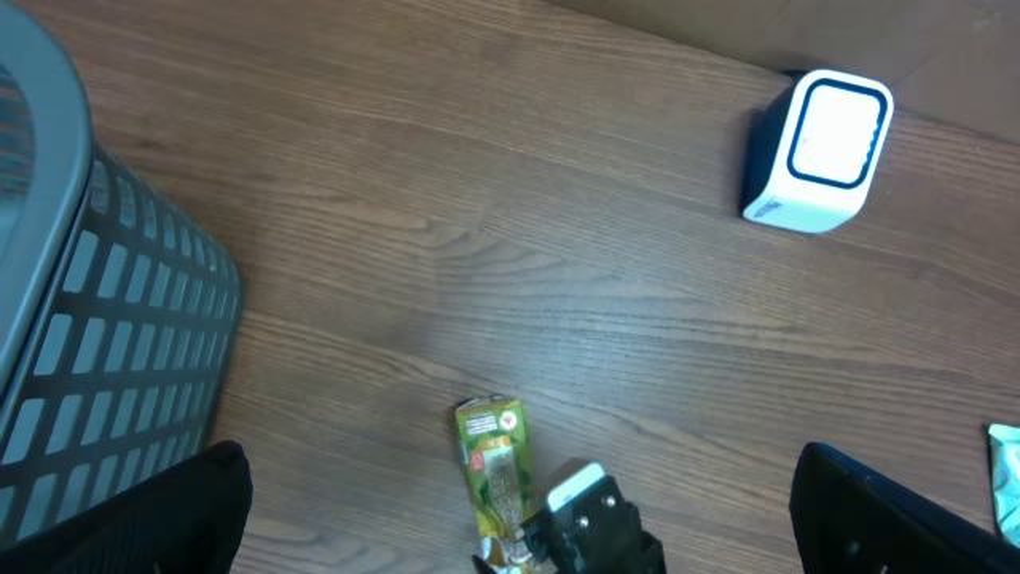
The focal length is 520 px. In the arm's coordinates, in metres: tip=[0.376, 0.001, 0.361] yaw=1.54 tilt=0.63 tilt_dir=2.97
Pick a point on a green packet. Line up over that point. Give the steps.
Green packet: pixel (490, 415)
Spot straight below the gripper: (465, 397)
Error right in the picture ≈ 0.019 m
Error up in the picture ≈ -0.012 m
Picture right, in the arm's axes = (cos(yaw), sin(yaw)) = (cos(1.54), sin(1.54)) = (0.031, 1.000)
Picture up, in the arm's axes = (-sin(yaw), cos(yaw)) = (-1.000, 0.031)
Move = error right · picture right + error up · picture up = 0.019 · (0.031, 1.000) + (-0.012) · (-1.000, 0.031) = (0.013, 0.019) m
Target = tip + move = (0.376, 0.001) + (0.013, 0.019) = (0.389, 0.020) m
Distance to move = √(0.013² + 0.019²) = 0.023 m
Lined up to begin with (within 0.02 m)? 0.023 ≥ 0.02, so no
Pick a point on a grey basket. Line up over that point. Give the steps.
Grey basket: pixel (121, 294)
Spot straight below the gripper: (465, 397)
Error right in the picture ≈ -0.176 m
Error up in the picture ≈ 0.055 m
Picture right, in the arm's axes = (cos(yaw), sin(yaw)) = (cos(1.54), sin(1.54)) = (0.031, 1.000)
Picture up, in the arm's axes = (-sin(yaw), cos(yaw)) = (-1.000, 0.031)
Move = error right · picture right + error up · picture up = -0.176 · (0.031, 1.000) + 0.055 · (-1.000, 0.031) = (-0.060, -0.174) m
Target = tip + move = (0.376, 0.001) + (-0.060, -0.174) = (0.316, -0.173) m
Distance to move = √((-0.060)² + (-0.174)²) = 0.184 m
Lined up to begin with (within 0.02 m)? 0.184 ≥ 0.02, so no
